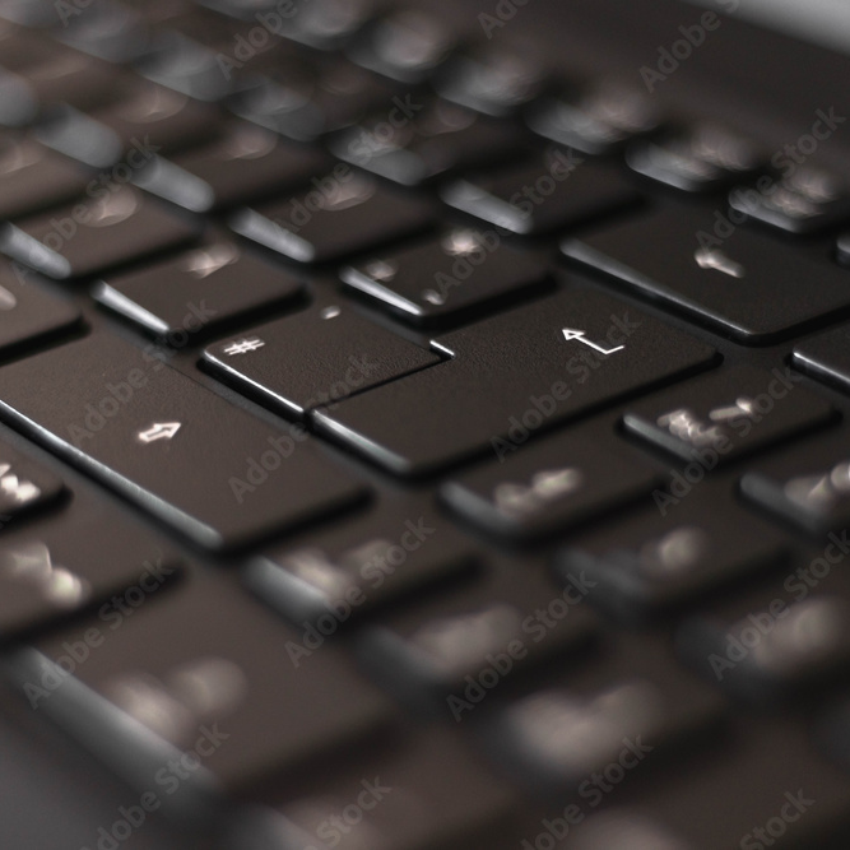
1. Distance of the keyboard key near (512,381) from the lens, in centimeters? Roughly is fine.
around 18 cm
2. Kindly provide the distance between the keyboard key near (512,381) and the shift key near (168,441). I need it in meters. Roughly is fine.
around 0.03 m
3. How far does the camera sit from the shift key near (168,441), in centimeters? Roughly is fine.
around 17 cm
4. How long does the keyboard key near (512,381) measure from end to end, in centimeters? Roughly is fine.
around 3 cm
